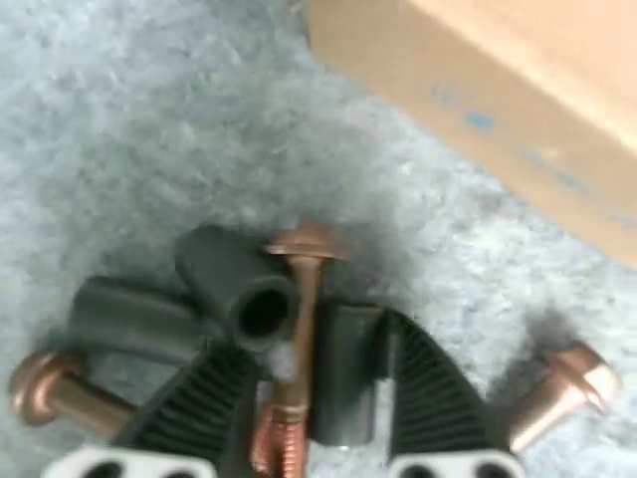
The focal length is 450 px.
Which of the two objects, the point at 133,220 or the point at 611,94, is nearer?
the point at 611,94

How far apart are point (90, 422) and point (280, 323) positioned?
0.051 metres

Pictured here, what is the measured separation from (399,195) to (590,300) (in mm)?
57

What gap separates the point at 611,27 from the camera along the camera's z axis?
0.070 m

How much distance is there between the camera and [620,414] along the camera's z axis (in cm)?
11.8

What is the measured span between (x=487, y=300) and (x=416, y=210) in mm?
30

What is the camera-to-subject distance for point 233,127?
11.8cm

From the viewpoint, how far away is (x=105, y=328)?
0.106 m

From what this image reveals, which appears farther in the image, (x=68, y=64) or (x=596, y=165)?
(x=68, y=64)

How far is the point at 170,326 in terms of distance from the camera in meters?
0.106

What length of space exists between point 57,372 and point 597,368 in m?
0.131

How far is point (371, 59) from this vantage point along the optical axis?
100 millimetres

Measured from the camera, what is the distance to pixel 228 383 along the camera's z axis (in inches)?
3.77

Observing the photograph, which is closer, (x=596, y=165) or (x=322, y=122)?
(x=596, y=165)

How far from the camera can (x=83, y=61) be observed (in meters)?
0.118

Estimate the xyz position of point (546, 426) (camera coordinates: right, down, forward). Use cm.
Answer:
(5.5, 4.7, 11.4)

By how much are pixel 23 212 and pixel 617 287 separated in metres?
0.158

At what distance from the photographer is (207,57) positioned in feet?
0.386

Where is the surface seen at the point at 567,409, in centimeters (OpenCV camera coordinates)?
(6.0, 4.3, 11.3)

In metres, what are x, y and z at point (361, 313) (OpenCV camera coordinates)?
(0.008, 0.018, 0.109)

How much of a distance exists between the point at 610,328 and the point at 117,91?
0.143 m
